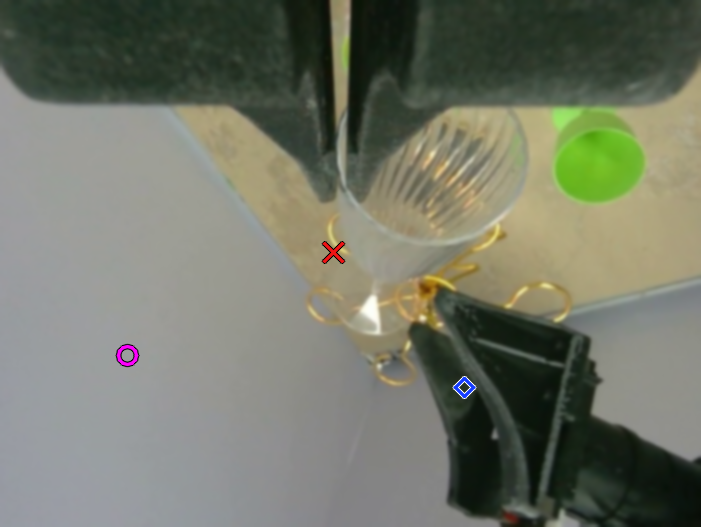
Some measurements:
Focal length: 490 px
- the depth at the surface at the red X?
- Around 877 millimeters.
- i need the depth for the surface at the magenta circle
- I'd estimate 632 millimeters.
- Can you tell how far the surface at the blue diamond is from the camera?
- I'd estimate 332 millimeters.
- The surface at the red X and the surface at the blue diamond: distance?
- Around 565 millimeters, point to point.
